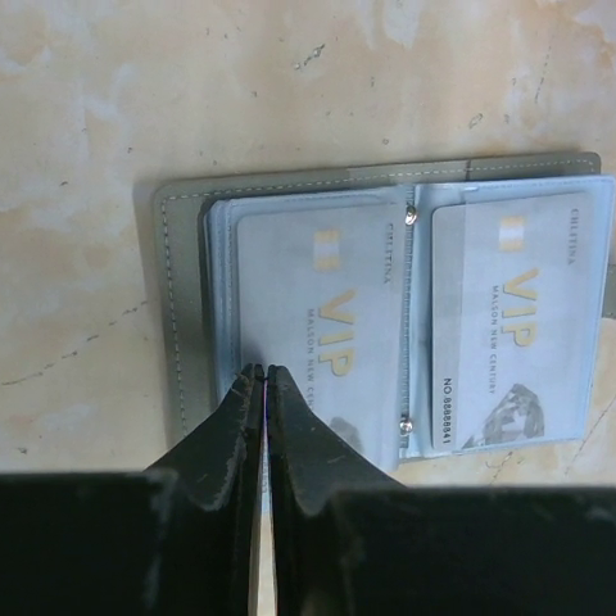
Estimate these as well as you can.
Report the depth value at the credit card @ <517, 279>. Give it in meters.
roughly 0.179 meters
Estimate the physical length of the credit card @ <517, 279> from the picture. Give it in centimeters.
roughly 8.5 centimeters
